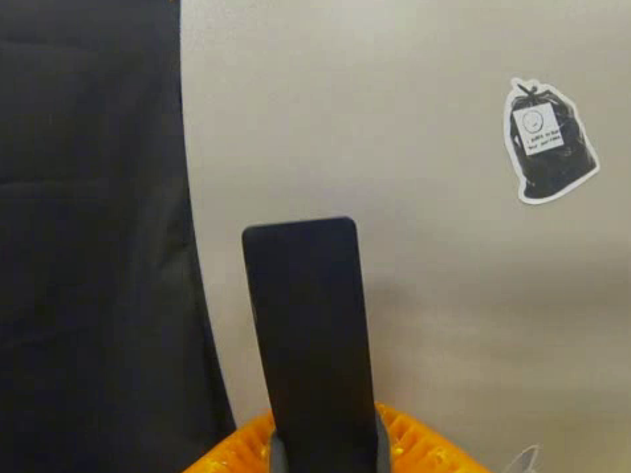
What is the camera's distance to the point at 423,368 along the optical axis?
0.15 meters

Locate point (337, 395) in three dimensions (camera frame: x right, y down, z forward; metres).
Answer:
(0.006, 0.051, 0.114)

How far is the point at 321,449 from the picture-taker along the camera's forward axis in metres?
0.12

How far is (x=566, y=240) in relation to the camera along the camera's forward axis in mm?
135

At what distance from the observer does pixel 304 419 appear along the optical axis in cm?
11.4

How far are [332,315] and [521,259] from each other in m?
0.07

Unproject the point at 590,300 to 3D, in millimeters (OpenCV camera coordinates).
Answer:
(99, 27, 134)

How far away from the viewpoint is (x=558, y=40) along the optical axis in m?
0.13

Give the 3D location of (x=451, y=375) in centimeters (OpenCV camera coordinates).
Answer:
(5.0, 6.0, 14.9)

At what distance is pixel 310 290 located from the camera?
113mm

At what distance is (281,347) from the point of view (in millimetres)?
114

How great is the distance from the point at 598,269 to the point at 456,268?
54 millimetres

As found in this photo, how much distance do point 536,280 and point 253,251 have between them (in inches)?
3.87

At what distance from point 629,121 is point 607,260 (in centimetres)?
6.1

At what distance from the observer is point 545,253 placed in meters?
0.14

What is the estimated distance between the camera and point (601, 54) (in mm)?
125
